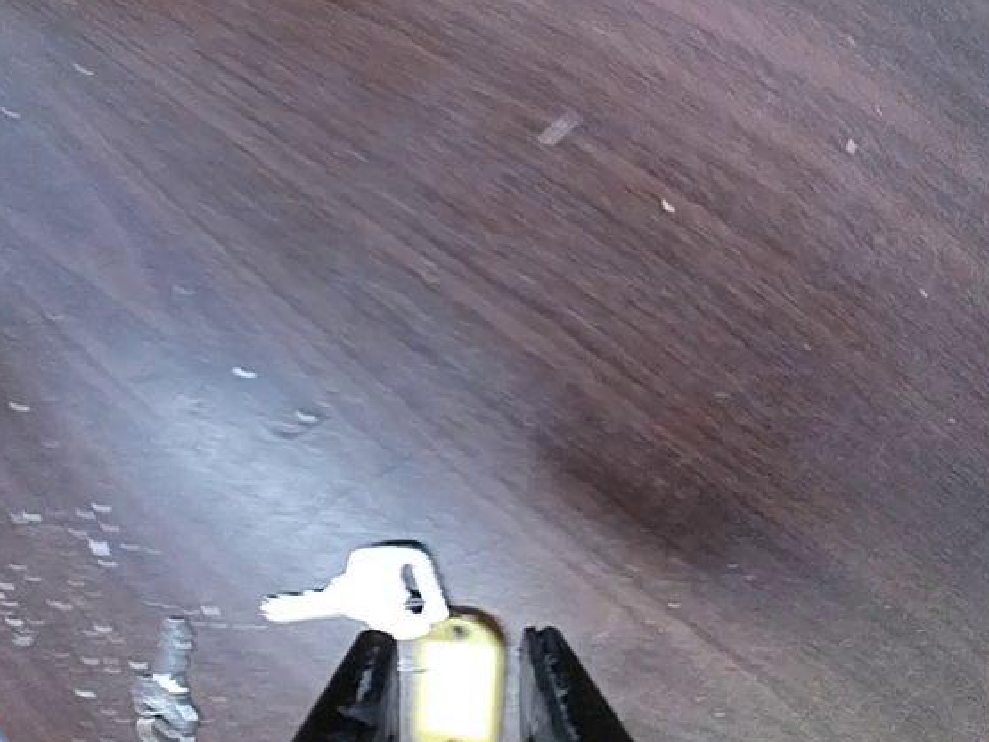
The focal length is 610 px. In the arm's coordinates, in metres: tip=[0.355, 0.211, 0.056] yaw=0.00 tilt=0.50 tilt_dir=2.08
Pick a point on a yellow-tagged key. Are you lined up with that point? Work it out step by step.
Yellow-tagged key: pixel (458, 682)
Spot straight below the gripper: (507, 562)
Offset right in the image ≈ -0.012 m
Offset up in the image ≈ -0.035 m
Image right, in the arm's axes = (cos(yaw), sin(yaw)) = (cos(0.00), sin(0.00)) = (1.000, 0.000)
Image up, in the arm's axes = (-sin(yaw), cos(yaw)) = (0.000, 1.000)
Move = offset right * image right + offset up * image up = -0.012 * (1.000, 0.000) + (-0.035) * (0.000, 1.000) = (-0.012, -0.035) m
Goal = tip + move = (0.355, 0.211) + (-0.012, -0.035) = (0.343, 0.176) m
Length of the move = sqrt((-0.012)^2 + (-0.035)^2) = 0.037 m
Lined up (within 0.02 m)? 0.037 >= 0.02, so no
